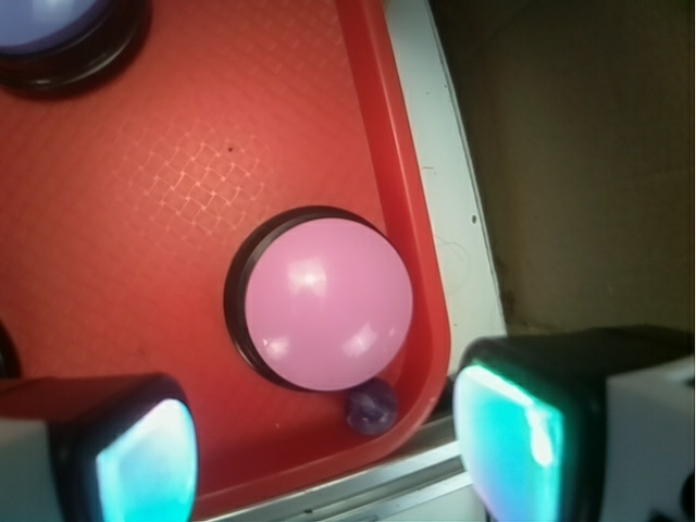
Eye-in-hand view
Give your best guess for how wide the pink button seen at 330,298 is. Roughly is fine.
7 centimeters or so.
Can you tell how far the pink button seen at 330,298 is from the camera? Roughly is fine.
14 centimeters or so.
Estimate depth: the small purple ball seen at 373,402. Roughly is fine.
Its depth is about 16 centimeters.
